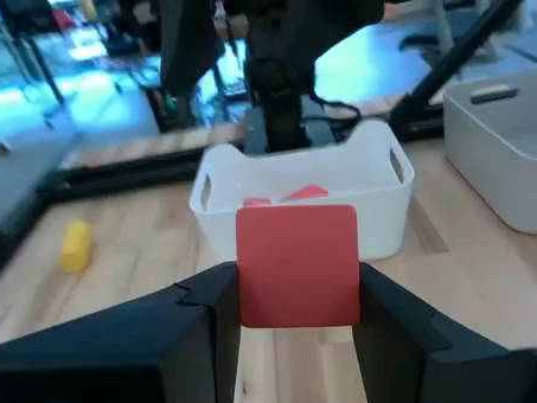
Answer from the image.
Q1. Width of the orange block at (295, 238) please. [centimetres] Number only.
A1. 2.9

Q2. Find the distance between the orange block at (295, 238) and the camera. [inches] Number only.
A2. 3.7

